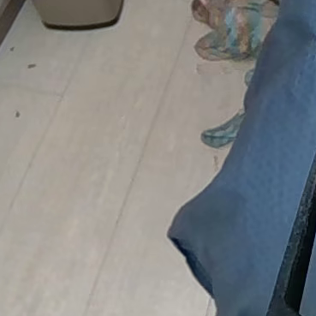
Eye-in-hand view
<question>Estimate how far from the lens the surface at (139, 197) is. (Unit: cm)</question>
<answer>Close to 102.3 cm.</answer>
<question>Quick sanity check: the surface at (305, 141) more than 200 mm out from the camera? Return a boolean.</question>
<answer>true</answer>
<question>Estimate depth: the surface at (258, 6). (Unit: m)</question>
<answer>Roughly 1.132 m.</answer>
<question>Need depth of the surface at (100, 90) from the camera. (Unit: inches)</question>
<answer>45.2 in, roughly.</answer>
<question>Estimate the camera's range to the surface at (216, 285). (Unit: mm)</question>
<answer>519 mm, roughly.</answer>
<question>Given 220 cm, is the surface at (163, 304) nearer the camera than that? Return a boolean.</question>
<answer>true</answer>
